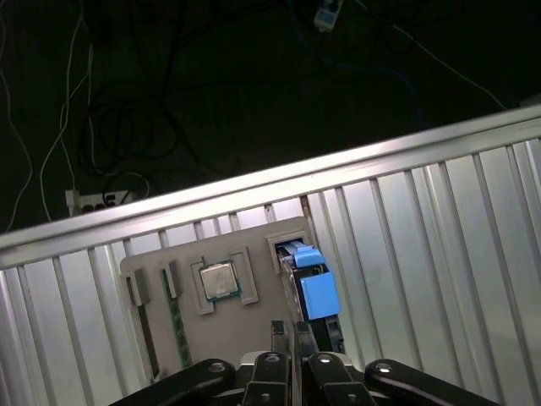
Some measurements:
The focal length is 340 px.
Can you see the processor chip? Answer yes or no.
Yes
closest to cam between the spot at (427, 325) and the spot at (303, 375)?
spot at (303, 375)
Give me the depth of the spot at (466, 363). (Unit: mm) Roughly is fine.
368
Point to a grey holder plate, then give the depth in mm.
(254, 242), 360 mm
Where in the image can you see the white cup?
Not in view
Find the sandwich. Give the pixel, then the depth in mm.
No sandwich in this image
